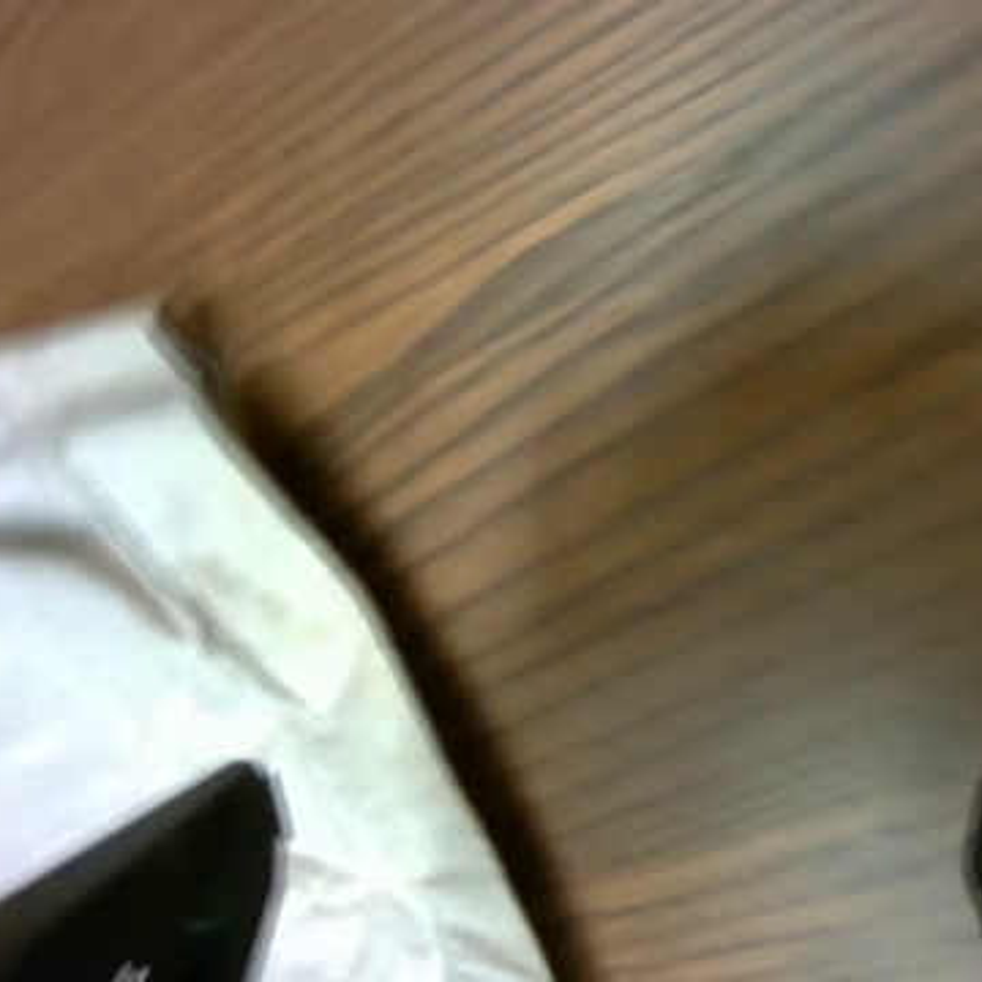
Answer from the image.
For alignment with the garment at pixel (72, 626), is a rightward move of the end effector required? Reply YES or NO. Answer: NO
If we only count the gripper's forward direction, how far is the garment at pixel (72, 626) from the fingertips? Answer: Projected onto the approach axis, the distance from the fingertips to the garment at pixel (72, 626) comes to 9.2 centimetres.
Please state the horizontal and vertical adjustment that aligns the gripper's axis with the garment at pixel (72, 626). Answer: To line the gripper up with the garment at pixel (72, 626) in its own frame, it should move 12.3 centimetres to the left and 3.8 centimetres down.
